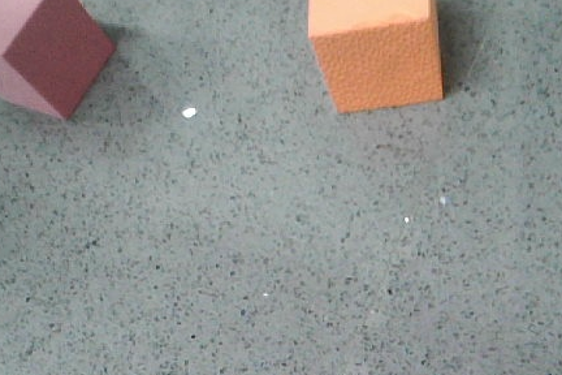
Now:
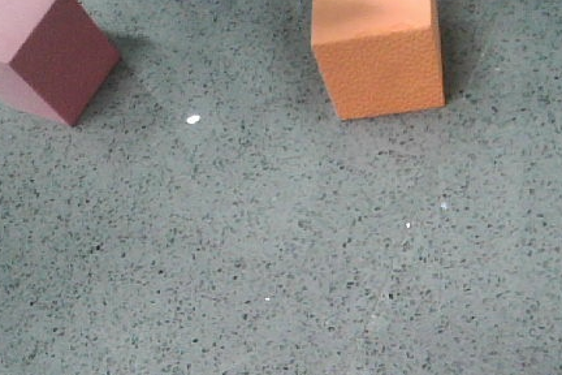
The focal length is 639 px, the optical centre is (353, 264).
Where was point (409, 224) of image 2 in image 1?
[407, 219]
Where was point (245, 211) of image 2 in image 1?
[242, 206]
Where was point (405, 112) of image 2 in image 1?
[403, 105]
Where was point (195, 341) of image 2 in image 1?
[193, 337]
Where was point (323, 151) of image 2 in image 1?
[320, 145]
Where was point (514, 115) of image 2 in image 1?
[513, 108]
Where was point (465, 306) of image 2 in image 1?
[464, 302]
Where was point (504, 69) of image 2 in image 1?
[503, 61]
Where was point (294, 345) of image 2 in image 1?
[292, 341]
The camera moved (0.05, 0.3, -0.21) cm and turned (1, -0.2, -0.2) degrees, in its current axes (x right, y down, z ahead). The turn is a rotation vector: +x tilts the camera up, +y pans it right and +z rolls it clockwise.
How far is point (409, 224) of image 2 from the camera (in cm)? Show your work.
Same point in image 1: (407, 219)
Lens distortion: small
Without the rotation = (407, 219) rotated by (-1, 0.2, 0.2) degrees = (409, 230)
Disparity in y = 230 - 224 = 6 px, too small to triangulate
Estimated depth ≈ 33.0 cm
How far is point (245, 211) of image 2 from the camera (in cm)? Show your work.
Same point in image 1: (242, 206)
Lens distortion: small
Without the rotation = (242, 206) rotated by (-1, 0.2, 0.2) degrees = (245, 217)
Disparity in y = 217 - 211 = 6 px, too small to triangulate
Estimated depth ≈ 35.5 cm
